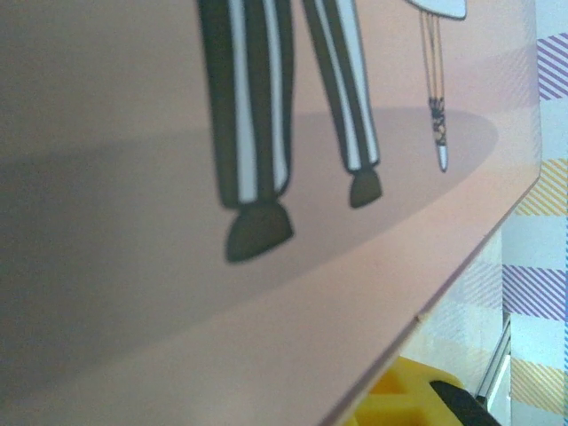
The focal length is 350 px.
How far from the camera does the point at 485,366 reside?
0.479 metres

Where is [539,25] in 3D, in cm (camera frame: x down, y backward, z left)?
(-27.4, -50.1, -37.8)

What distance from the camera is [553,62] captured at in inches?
19.68

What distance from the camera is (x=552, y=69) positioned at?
1.648 ft

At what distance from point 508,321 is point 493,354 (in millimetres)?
112

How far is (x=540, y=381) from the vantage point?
1.972 ft

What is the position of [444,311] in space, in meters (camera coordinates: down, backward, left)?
(0.095, -0.337, -0.161)

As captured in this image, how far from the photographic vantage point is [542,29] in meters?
0.499

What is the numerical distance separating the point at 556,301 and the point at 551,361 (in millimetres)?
110

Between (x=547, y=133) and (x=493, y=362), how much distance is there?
354 millimetres

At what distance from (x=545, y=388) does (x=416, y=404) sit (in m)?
0.747

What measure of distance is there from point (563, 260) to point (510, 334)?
16.1cm

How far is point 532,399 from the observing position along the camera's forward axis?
61.5cm

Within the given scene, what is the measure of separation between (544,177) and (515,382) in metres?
0.375

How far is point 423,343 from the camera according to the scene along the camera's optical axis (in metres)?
0.298

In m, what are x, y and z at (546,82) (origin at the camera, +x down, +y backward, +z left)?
(-0.193, -0.508, -0.394)

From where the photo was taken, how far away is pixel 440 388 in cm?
6.0

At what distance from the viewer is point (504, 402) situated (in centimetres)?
58.9

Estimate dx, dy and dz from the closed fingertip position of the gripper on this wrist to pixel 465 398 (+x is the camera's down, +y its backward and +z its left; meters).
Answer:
(-0.005, 0.036, -0.030)
